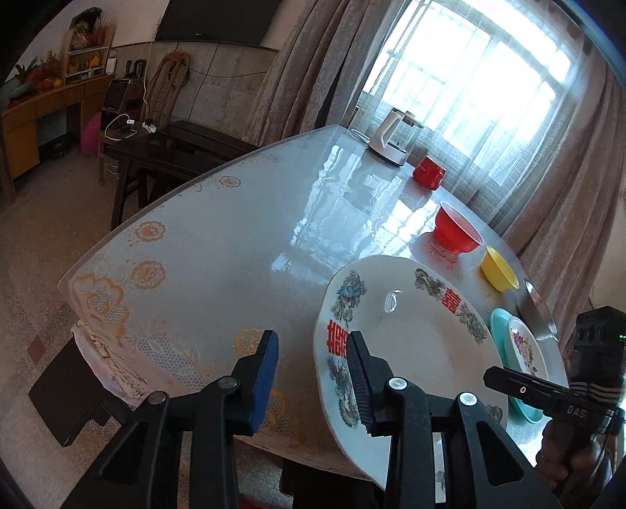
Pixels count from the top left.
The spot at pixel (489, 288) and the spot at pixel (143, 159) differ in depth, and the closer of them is the spot at pixel (489, 288).
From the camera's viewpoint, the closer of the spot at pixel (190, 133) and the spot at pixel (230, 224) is the spot at pixel (230, 224).
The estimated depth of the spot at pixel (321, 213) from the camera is 282 mm.
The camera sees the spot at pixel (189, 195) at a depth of 214 mm.
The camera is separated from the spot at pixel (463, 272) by 356 mm.
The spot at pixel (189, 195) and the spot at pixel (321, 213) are 152 mm apart.
